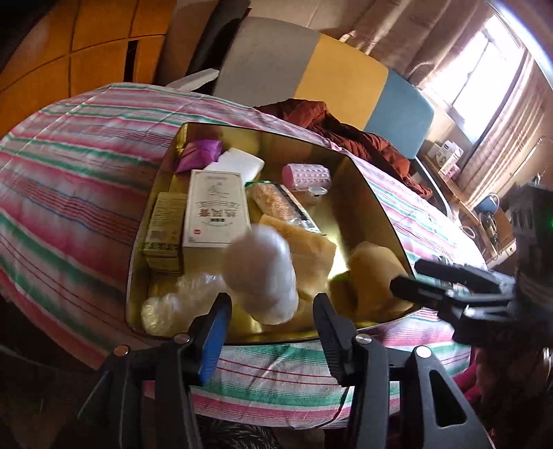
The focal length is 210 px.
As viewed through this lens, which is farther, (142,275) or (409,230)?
(409,230)

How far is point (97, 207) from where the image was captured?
186mm

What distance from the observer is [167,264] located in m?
0.162

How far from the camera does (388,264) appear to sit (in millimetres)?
196

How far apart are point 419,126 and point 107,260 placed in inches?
52.85

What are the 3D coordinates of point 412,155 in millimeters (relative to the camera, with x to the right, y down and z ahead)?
(799, -487, 939)

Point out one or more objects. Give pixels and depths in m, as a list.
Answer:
- gold tin box [358,201]: 0.309 m
- purple pouch [201,154]: 0.243 m
- pink blister pack [308,175]: 0.288 m
- white plastic-wrapped roll [263,273]: 0.107 m
- green carton [164,231]: 0.162 m
- rust-red jacket [362,138]: 0.581 m

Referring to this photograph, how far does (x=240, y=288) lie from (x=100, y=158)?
31.1 cm

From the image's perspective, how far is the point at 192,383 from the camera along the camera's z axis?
0.061 meters

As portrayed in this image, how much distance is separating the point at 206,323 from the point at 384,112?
1163mm

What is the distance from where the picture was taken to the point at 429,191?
701mm

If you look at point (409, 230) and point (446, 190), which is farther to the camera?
point (446, 190)

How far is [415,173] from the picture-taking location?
3.996ft

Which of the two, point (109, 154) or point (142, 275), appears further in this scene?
point (109, 154)

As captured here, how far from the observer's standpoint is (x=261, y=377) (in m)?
0.151

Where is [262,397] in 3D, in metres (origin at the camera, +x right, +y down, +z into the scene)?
(-0.007, 0.131, 0.143)

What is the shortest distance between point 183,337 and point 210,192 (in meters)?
0.132

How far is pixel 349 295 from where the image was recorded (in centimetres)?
23.1
